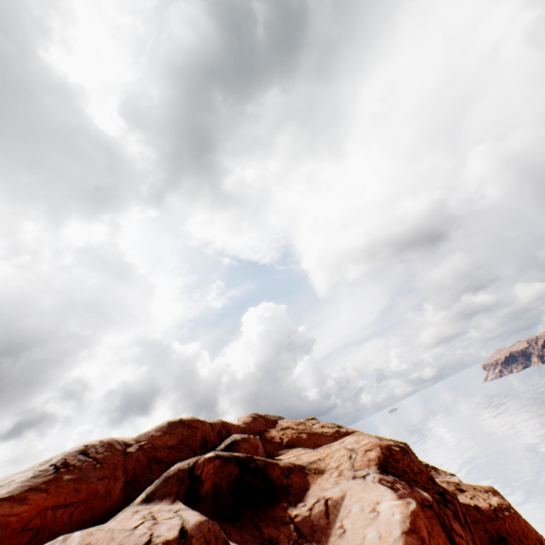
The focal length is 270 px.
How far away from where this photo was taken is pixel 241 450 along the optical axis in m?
22.7

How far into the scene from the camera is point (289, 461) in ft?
71.1

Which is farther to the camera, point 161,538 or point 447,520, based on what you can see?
point 447,520

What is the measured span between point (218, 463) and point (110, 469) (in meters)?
8.10

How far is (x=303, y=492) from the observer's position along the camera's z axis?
18516mm

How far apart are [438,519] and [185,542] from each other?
46.3ft

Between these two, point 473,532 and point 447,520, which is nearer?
point 447,520

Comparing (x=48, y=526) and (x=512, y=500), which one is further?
(x=512, y=500)

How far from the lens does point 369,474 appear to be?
18.5 metres

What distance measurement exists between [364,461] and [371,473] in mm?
1639

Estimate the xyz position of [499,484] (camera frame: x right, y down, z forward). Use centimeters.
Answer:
(5140, 4793, 6172)

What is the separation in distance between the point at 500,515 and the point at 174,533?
82.5ft

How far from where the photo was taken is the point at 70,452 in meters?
20.0

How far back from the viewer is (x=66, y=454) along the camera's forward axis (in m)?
19.8

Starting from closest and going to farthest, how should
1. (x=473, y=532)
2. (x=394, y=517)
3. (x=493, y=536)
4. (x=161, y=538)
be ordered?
(x=161, y=538)
(x=394, y=517)
(x=473, y=532)
(x=493, y=536)

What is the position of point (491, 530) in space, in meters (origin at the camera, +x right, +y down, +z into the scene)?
(16.48, 19.43, 20.48)

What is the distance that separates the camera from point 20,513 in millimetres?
15398

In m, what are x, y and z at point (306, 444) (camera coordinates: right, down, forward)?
(3.88, 19.89, 31.44)

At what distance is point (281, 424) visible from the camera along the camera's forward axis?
116ft

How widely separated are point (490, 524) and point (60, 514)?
30.2 meters

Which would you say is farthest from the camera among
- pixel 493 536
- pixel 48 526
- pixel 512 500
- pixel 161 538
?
pixel 512 500

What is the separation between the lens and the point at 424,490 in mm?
18125

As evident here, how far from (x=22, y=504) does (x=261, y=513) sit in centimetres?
1374
